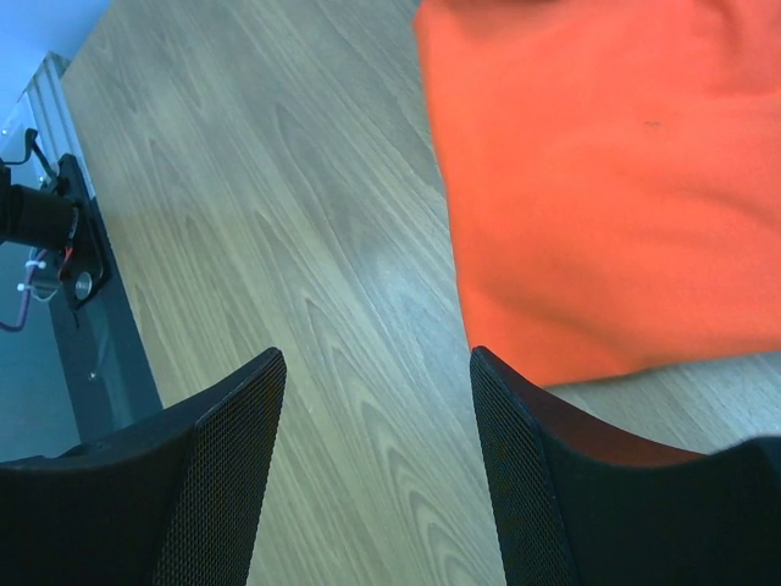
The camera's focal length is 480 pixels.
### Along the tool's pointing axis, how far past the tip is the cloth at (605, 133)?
The cloth is 15.3 cm ahead.

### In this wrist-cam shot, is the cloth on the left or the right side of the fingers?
Hmm, right.

